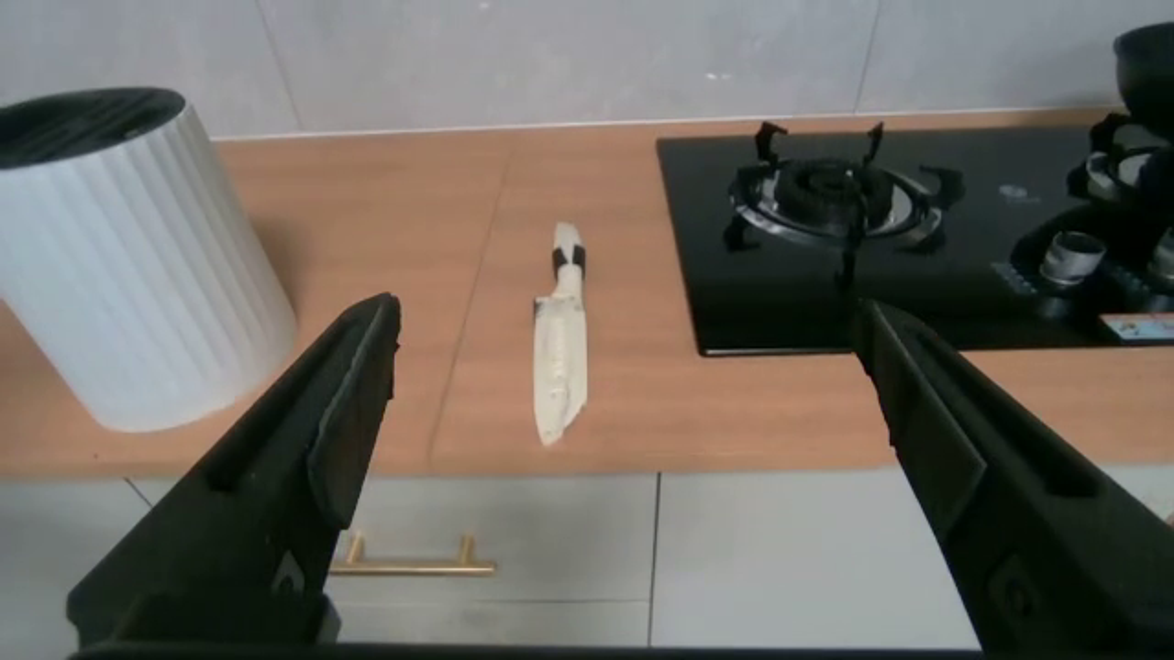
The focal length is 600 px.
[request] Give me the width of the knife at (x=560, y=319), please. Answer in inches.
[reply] about 1.5 inches
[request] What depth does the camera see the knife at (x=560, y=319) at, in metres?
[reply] about 0.448 metres
